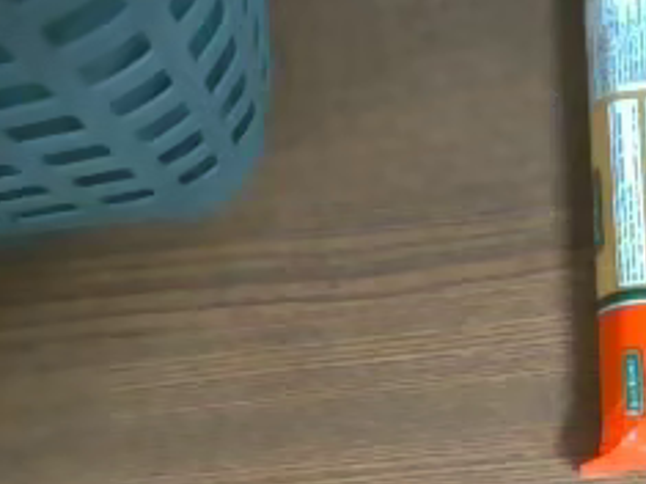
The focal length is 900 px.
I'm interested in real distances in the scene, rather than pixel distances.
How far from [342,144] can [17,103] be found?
6.59 inches

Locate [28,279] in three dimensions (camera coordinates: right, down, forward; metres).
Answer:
(-0.130, 0.017, 0.402)

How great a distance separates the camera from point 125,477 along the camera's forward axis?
14.34 inches

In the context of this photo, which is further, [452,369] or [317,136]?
[317,136]

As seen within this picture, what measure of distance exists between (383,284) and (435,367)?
0.041 m

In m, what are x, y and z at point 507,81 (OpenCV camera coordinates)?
(0.080, -0.069, 0.393)

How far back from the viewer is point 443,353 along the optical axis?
1.174 ft

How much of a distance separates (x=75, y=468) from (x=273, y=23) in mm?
217

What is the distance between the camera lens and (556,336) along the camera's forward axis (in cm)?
35.2

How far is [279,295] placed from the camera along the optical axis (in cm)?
37.9

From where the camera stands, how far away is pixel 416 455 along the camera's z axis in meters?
0.346

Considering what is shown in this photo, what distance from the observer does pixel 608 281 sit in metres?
0.329

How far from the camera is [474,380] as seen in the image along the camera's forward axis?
352 millimetres

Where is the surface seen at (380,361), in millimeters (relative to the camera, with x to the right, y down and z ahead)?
(24, 49, 361)

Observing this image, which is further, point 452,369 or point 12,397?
point 12,397

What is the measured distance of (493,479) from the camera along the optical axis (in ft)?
1.109

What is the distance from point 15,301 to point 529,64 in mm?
248

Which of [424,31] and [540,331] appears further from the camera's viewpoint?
[424,31]

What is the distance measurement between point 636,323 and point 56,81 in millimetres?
209

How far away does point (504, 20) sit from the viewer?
40.3cm

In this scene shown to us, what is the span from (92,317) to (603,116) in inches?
8.99
